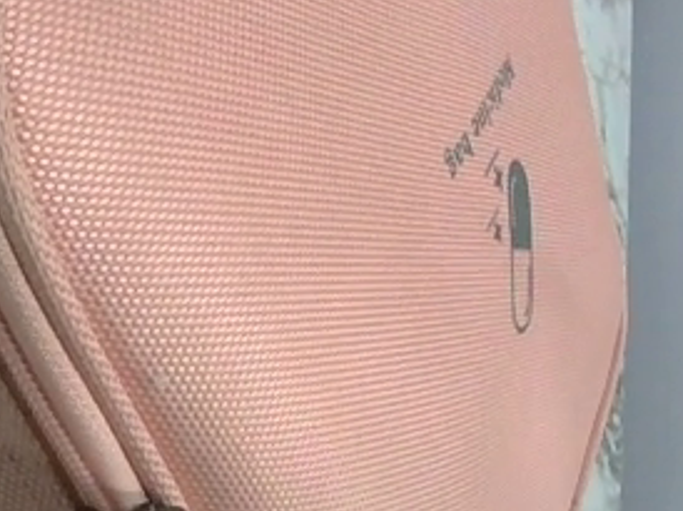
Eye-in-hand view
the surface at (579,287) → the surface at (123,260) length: 194mm
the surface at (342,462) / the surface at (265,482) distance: 20mm
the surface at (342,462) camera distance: 162mm
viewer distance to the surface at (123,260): 124mm
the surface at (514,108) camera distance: 249mm
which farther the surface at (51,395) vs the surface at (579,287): the surface at (579,287)
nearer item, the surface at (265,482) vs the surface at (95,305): the surface at (95,305)
